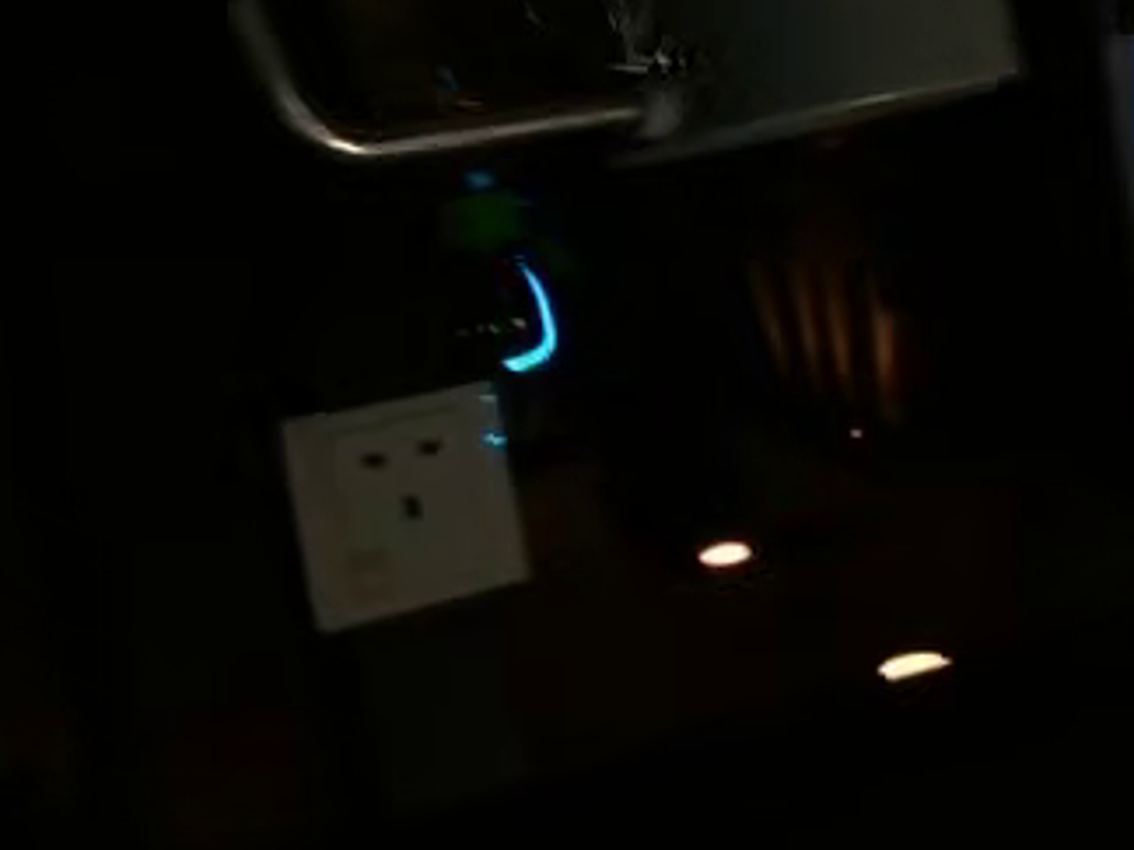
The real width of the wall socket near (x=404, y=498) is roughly 8 cm.
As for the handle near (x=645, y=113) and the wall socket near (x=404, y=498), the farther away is the wall socket.
